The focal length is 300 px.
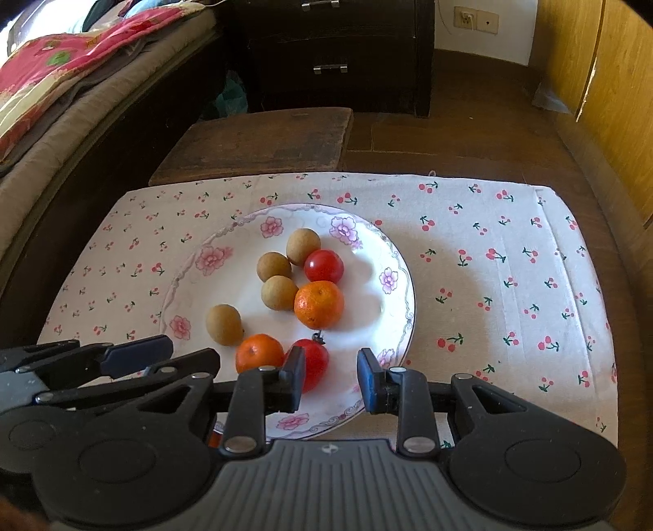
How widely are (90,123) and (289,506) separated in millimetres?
533

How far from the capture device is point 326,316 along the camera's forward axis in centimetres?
19.8

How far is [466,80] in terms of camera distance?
0.89 metres

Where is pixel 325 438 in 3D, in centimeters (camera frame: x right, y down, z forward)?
(-0.2, 10.0, 18.0)

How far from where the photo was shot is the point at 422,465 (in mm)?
50

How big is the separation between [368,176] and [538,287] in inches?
7.69

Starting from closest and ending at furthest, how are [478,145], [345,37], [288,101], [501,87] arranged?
[345,37], [478,145], [288,101], [501,87]

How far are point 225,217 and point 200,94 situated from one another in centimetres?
50.5

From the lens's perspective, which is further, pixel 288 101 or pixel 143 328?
pixel 288 101

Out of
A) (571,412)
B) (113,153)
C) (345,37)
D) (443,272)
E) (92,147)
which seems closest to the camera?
(571,412)

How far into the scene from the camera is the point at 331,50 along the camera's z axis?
62.2cm

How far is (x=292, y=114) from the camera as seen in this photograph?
0.39m

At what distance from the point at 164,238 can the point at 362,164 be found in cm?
52.2

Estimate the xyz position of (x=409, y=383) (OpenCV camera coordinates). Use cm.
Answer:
(2.4, 3.0, 8.7)

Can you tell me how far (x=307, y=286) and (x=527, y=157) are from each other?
80.4 cm

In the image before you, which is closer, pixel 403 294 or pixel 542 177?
pixel 403 294

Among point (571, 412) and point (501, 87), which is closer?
point (571, 412)

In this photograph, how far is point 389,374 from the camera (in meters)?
0.10

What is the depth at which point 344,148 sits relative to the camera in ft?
1.12

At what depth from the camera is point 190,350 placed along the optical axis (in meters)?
0.21

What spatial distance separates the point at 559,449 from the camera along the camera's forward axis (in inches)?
1.77

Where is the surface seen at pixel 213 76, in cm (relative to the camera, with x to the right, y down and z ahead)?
(-29.4, -52.5, 59.9)

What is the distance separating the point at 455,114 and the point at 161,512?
1.01 meters
